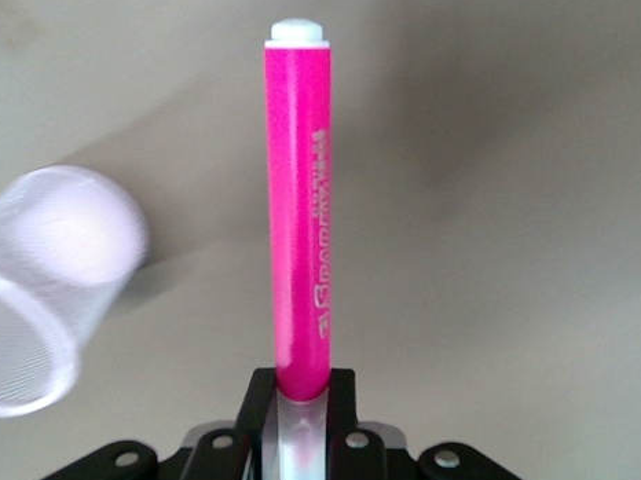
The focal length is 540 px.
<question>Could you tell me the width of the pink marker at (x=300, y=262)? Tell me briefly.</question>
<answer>For the pink marker at (x=300, y=262), the width is 0.6 inches.</answer>
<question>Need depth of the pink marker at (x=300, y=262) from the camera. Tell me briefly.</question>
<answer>The estimated depth of the pink marker at (x=300, y=262) from the camera is 5.0 inches.</answer>
